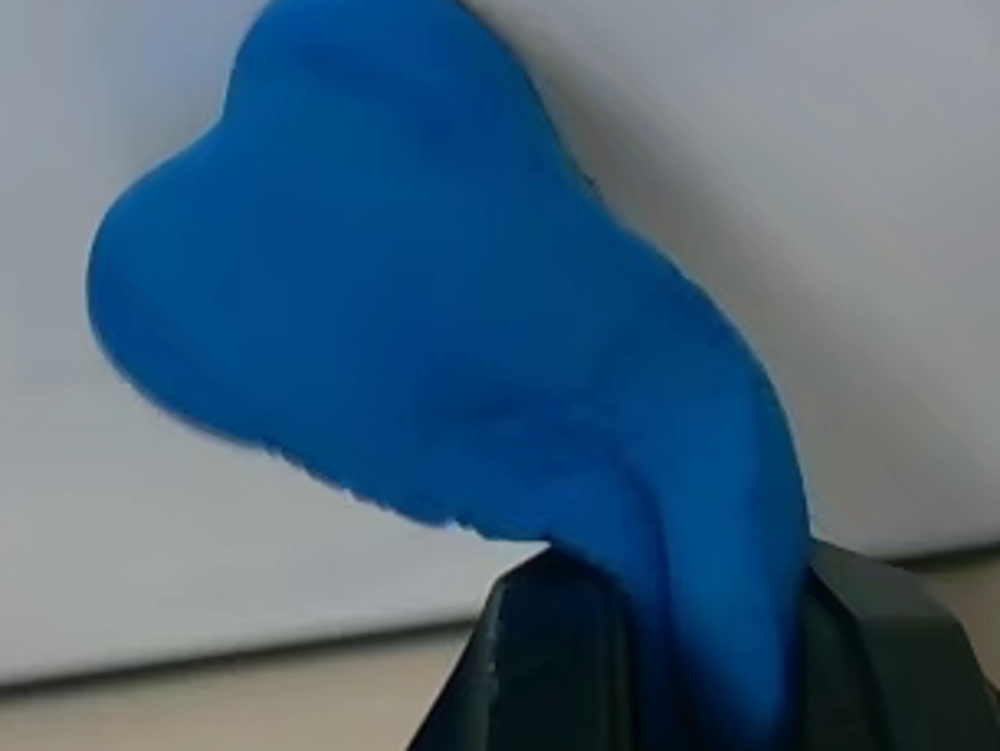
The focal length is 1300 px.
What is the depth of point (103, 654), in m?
0.151
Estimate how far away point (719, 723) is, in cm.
8.1
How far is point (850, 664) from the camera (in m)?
0.074
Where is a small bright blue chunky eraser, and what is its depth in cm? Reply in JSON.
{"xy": [378, 286], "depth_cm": 8.7}
